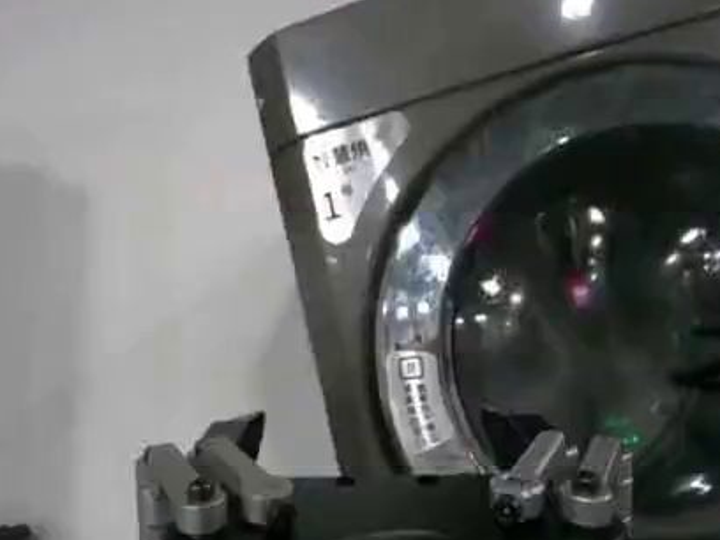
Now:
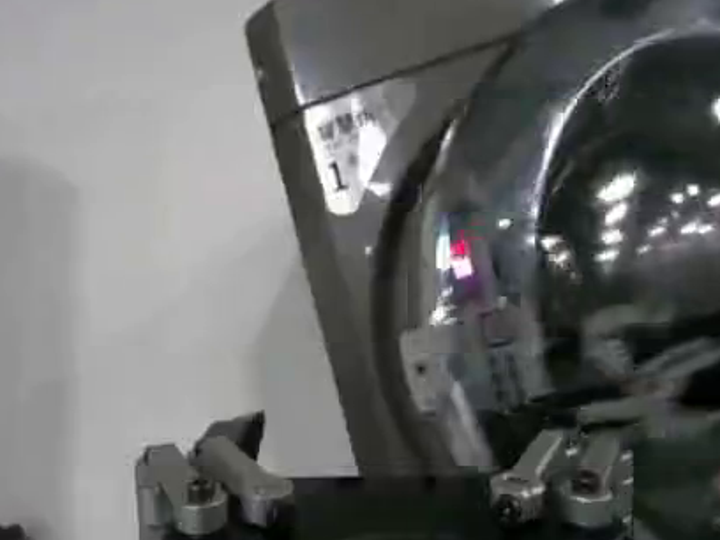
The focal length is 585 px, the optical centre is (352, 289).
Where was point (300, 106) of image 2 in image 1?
[299, 136]
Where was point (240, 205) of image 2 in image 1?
[249, 217]
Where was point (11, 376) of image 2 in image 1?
[24, 378]
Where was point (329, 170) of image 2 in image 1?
[323, 199]
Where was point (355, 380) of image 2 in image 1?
[344, 401]
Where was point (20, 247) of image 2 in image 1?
[36, 253]
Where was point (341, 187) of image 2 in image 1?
[335, 217]
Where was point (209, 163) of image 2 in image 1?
[220, 175]
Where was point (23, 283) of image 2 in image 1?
[38, 287]
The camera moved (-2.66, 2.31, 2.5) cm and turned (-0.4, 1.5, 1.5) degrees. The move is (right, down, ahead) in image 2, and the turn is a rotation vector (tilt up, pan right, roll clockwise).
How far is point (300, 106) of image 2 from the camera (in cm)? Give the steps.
In image 1: (299, 136)
Lens distortion: small
Without the rotation = (299, 136) rotated by (0.4, -1.5, -1.5) degrees = (279, 133)
Parallax in y = 133 - 106 = 27 px
Pixels from centre = 133 - 289 = -156 px
Depth = (focal length * move down - pixels from centre * move ahead) / parallax = (585 * 2.31 - (-156) * 2.5) / 27 = (1351.35 - (-390)) / 27 = 1741.35 / 27 = 64.5 cm
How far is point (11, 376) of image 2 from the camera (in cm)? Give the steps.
In image 1: (24, 378)
Lens distortion: small
Without the rotation = (24, 378) rotated by (0.4, -1.5, -1.5) degrees = (6, 384)
Parallax in y = 384 - 376 = 8 px, too small to triangulate
Depth ~ 152.8 cm
